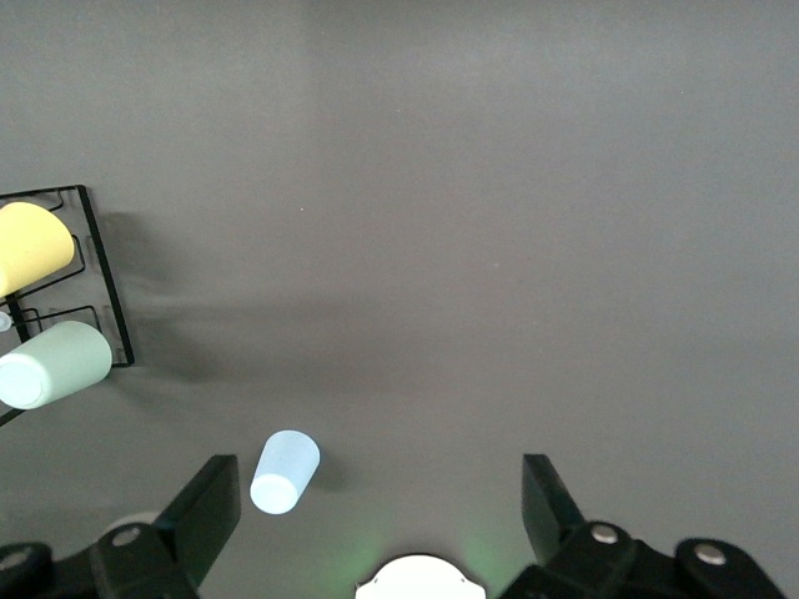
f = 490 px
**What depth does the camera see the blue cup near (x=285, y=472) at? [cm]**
Approx. 57.6 cm.

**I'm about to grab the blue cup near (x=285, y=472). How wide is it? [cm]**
Approx. 6.6 cm.

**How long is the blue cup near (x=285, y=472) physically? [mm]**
Approx. 103 mm.

